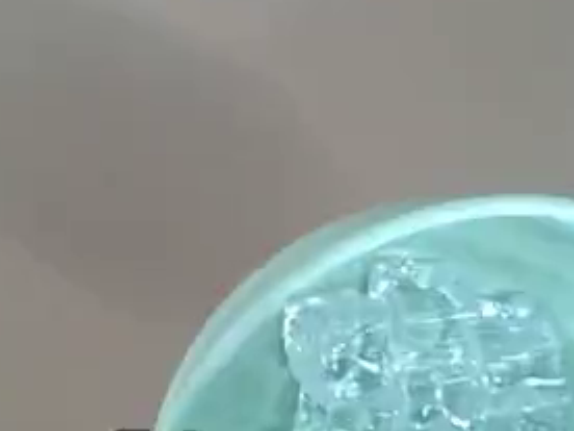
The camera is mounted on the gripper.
Which lies at a shorter distance from the camera: the spot at pixel (385, 423) or the spot at pixel (148, 136)?
(A) the spot at pixel (385, 423)
(B) the spot at pixel (148, 136)
Answer: A
How do the spot at pixel (419, 244) and the spot at pixel (77, 307) compare, which is closer to the camera?
(A) the spot at pixel (77, 307)
(B) the spot at pixel (419, 244)
Answer: B
Estimate the camera's range to the small bowl at (512, 392).
(A) 3.5 in
(B) 7.1 in
(C) 28.4 in
(D) 14.2 in
Answer: B
